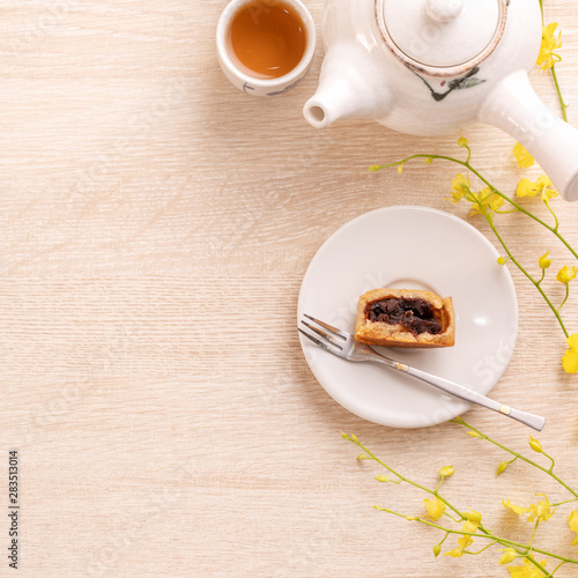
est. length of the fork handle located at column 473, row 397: 3.4 inches.
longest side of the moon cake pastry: 2.0 inches.
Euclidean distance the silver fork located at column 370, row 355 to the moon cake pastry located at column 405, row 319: 1.1 inches.
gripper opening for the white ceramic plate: 4.7 inches.
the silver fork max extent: 5.5 inches.
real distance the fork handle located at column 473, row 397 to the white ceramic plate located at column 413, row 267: 3.0 inches.
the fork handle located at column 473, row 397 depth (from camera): 19.3 inches.
